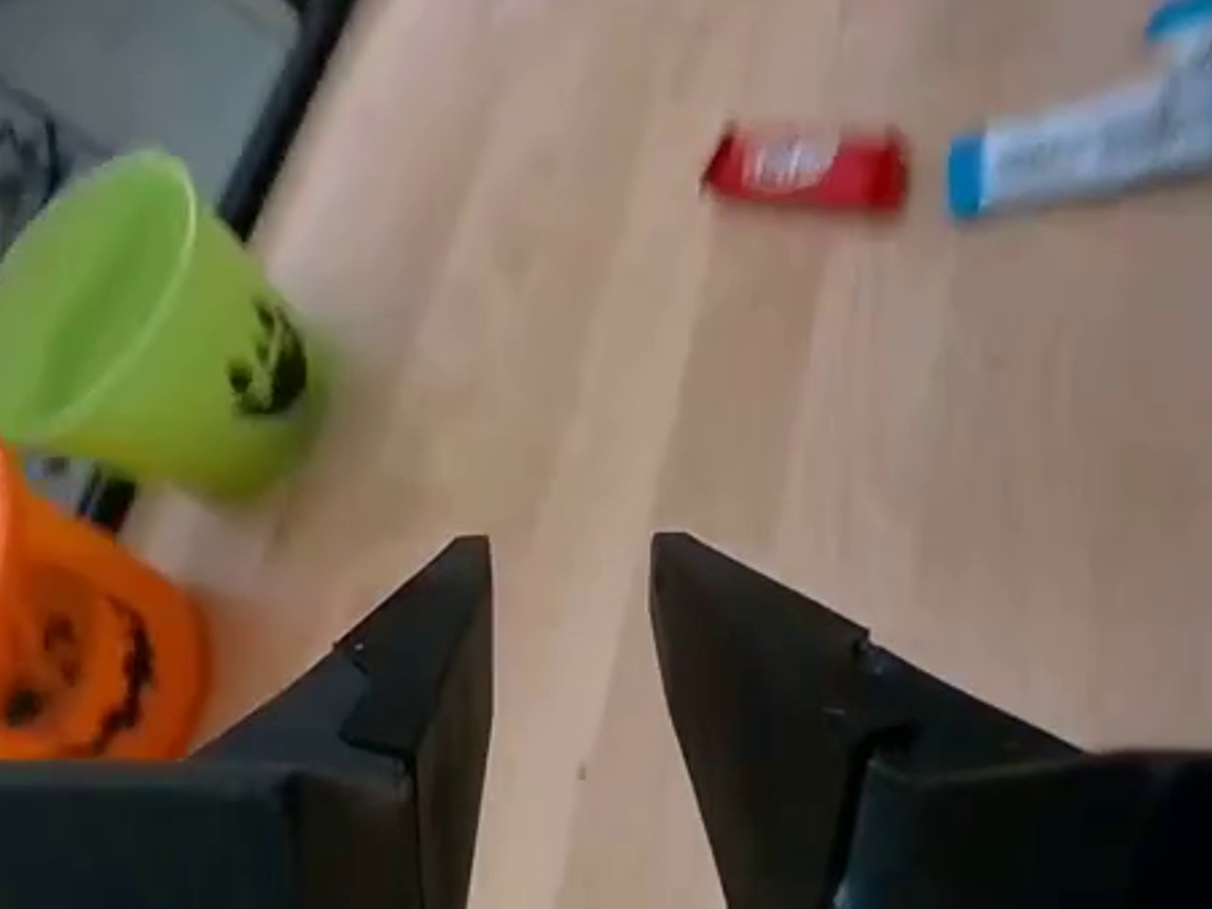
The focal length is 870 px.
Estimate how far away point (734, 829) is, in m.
0.081
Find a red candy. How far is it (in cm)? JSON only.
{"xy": [839, 170], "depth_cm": 34.6}
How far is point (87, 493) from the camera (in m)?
0.489
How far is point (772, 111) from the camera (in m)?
0.392
